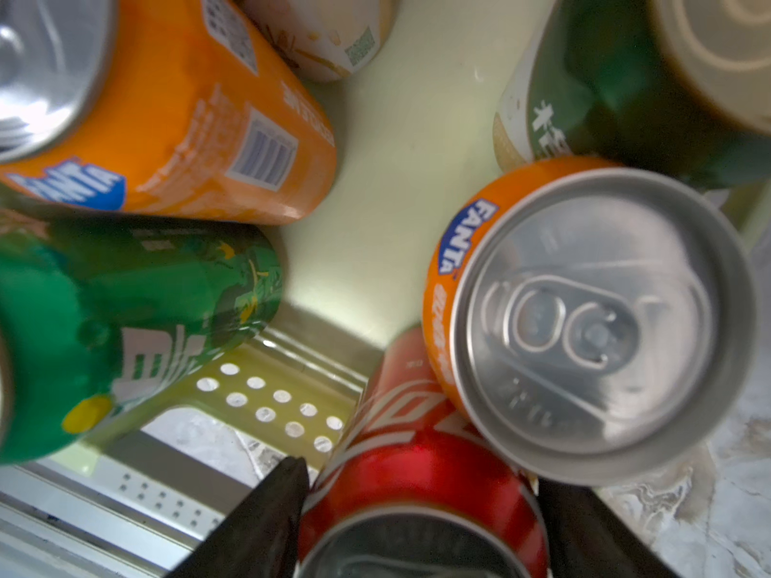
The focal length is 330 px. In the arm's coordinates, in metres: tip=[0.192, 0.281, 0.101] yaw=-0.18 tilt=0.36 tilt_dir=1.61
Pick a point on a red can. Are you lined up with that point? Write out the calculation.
Red can: at (406, 451)
Where the gripper would land: (424, 472)
Offset right in the picture ~ -0.003 m
Offset up in the picture ~ 0.017 m
Picture right, in the arm's axes = (cos(yaw), sin(yaw)) = (cos(-0.18), sin(-0.18)) = (0.984, -0.179)
Picture up, in the arm's axes = (-sin(yaw), cos(yaw)) = (0.179, 0.984)
Move = offset right * picture right + offset up * picture up = -0.003 * (0.984, -0.179) + 0.017 * (0.179, 0.984) = (0.000, 0.017) m
Target = tip + move = (0.192, 0.281) + (0.000, 0.017) = (0.192, 0.298) m
Distance to move = sqrt(0.000**2 + 0.017**2) = 0.017 m
Lined up (within 0.02 m)? 0.017 < 0.02, so yes
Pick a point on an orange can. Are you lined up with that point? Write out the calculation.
Orange can: at (596, 321)
Where the gripper would land: (424, 472)
Offset right in the picture ~ 0.034 m
Offset up in the picture ~ 0.049 m
Picture right, in the arm's axes = (cos(yaw), sin(yaw)) = (cos(-0.18), sin(-0.18)) = (0.984, -0.179)
Picture up, in the arm's axes = (-sin(yaw), cos(yaw)) = (0.179, 0.984)
Move = offset right * picture right + offset up * picture up = 0.034 * (0.984, -0.179) + 0.049 * (0.179, 0.984) = (0.042, 0.042) m
Target = tip + move = (0.192, 0.281) + (0.042, 0.042) = (0.234, 0.323) m
Distance to move = sqrt(0.042**2 + 0.042**2) = 0.059 m
Lined up (within 0.02 m)? 0.059 >= 0.02, so no
